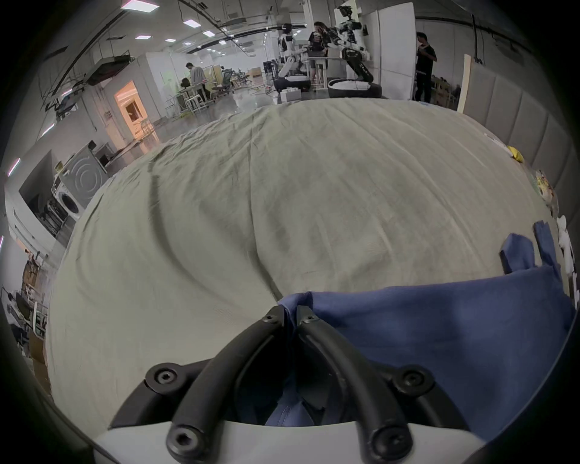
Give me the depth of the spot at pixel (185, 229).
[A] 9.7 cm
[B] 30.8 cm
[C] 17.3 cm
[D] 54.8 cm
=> C
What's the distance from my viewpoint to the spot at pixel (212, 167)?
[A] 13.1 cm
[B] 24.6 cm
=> B
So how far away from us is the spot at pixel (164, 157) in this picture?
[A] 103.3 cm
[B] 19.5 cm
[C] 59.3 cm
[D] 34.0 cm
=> D
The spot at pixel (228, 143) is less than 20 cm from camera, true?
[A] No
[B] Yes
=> A
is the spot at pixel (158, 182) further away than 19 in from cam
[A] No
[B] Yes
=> A
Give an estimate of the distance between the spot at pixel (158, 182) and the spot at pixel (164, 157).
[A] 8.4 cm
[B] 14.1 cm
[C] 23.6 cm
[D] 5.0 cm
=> B
